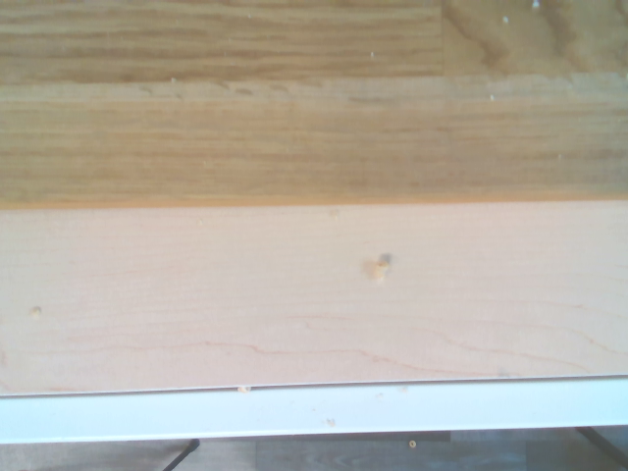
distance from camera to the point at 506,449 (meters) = 0.675
